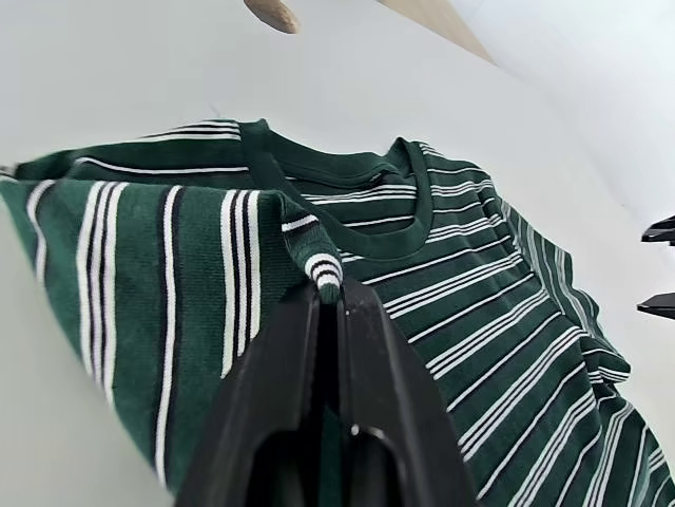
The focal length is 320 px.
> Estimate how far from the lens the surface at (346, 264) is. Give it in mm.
165 mm, roughly.
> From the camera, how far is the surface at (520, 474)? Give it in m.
It's about 0.170 m away.
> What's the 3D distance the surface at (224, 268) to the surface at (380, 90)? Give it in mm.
Straight line: 263 mm.
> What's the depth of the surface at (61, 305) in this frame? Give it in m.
0.096 m or so.
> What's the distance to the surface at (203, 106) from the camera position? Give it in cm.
Around 17.0 cm.
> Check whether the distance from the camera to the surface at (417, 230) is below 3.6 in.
No
